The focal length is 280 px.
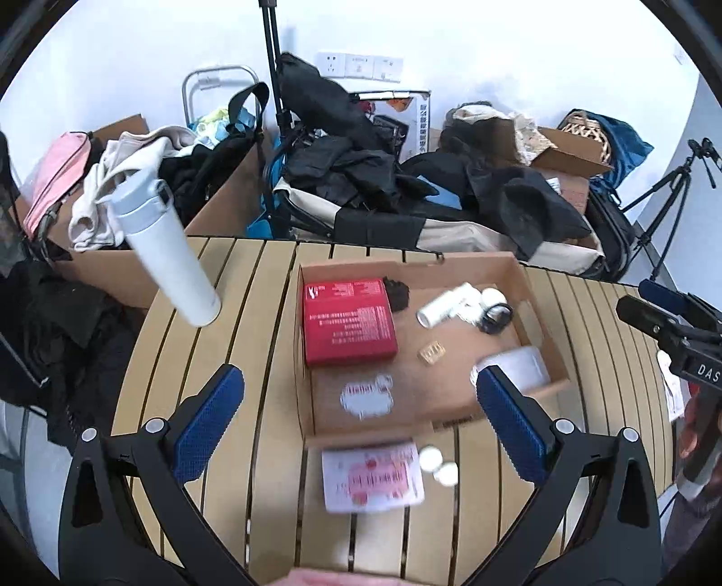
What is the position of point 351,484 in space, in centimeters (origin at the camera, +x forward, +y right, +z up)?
(23.4, -0.8, -20.4)

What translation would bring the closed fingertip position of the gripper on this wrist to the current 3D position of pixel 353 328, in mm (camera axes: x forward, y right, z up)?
(190, -6, -14)

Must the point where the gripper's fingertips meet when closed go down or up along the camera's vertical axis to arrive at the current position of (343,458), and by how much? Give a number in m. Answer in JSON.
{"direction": "down", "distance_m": 0.147}

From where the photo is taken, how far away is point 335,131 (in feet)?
1.887

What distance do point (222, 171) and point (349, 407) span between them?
0.540 meters

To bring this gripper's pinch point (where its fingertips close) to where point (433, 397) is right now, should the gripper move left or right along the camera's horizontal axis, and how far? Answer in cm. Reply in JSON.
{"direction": "right", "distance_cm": 9.1}

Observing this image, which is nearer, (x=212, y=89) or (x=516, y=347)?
(x=516, y=347)

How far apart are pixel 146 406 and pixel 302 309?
0.266 metres

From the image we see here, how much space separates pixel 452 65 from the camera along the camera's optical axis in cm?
58.4

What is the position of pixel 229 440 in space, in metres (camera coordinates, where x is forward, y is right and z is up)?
(0.265, -0.152, -0.181)

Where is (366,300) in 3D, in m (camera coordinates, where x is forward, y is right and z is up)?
(0.343, 0.009, -0.017)

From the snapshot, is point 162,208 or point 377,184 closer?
point 162,208

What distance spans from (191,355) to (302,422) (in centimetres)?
20.1

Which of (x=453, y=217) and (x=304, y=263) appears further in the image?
(x=453, y=217)

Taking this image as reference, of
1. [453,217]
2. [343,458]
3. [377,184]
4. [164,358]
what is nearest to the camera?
[343,458]

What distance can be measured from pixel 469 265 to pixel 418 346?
0.441ft

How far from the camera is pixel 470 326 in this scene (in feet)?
1.216

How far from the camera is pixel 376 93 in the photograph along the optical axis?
61.6 centimetres

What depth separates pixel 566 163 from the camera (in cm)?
43.3

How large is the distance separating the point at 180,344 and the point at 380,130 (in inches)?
28.26

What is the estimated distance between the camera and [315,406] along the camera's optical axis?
29.8cm

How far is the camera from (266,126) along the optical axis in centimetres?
73.2

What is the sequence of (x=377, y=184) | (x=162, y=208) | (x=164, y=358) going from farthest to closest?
(x=377, y=184)
(x=164, y=358)
(x=162, y=208)

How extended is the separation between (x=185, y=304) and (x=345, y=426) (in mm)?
248

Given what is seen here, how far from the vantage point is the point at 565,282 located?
43.9 centimetres

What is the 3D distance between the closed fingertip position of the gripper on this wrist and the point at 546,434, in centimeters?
9.1

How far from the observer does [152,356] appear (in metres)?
0.313
